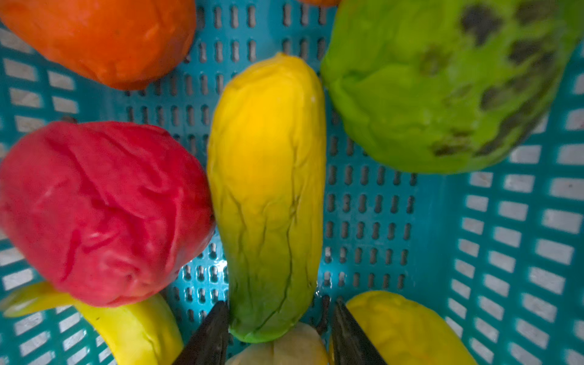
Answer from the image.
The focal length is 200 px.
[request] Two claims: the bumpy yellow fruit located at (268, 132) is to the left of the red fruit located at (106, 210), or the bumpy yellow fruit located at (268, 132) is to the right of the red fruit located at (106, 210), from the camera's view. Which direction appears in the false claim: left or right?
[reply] left
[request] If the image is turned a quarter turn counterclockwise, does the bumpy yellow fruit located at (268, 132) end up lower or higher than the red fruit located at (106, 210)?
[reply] higher
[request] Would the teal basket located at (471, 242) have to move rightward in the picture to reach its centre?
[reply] no
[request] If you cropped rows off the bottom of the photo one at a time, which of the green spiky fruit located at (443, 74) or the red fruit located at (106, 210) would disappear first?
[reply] the red fruit
